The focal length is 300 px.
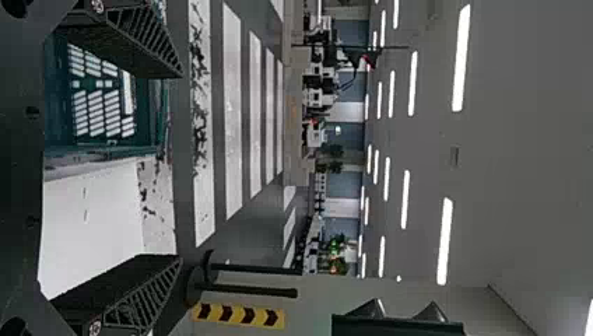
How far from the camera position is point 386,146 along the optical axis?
28.925ft

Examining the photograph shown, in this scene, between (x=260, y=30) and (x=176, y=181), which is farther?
(x=260, y=30)

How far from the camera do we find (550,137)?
7.165ft

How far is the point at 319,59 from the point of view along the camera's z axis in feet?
28.779

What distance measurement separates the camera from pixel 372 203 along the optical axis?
10.762 meters

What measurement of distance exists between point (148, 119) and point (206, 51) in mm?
2463

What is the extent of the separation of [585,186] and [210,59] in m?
2.919

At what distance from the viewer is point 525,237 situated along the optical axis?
7.947 ft

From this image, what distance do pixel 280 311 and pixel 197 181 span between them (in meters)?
1.277

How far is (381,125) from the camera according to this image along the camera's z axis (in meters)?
9.826

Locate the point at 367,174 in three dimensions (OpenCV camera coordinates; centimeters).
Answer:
(293.9, 32.3, 1267.8)

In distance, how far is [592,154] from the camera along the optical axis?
5.989 ft

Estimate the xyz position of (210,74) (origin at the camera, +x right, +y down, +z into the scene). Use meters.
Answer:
(-0.781, -0.831, 2.743)

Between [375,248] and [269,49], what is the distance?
703.0 centimetres

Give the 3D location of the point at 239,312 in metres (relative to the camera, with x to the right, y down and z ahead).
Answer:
(-0.463, 1.193, 2.460)

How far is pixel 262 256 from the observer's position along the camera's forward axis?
4.953 meters

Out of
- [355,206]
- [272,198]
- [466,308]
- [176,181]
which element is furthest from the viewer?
[355,206]

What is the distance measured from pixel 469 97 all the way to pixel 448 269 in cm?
219.2

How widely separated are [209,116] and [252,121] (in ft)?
4.686

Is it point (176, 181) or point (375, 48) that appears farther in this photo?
point (375, 48)

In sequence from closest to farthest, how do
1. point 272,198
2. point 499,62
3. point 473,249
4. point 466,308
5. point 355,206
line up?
point 466,308 < point 499,62 < point 473,249 < point 272,198 < point 355,206

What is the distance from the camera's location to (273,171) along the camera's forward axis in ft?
18.696

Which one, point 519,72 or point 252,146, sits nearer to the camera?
point 519,72
